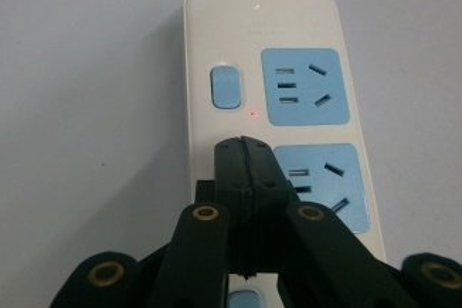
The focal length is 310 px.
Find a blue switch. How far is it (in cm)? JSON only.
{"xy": [227, 87], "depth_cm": 12.6}
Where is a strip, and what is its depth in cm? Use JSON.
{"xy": [279, 80], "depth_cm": 12.8}
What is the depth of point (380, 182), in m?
0.151
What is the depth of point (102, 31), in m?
0.156
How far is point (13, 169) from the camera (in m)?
0.136
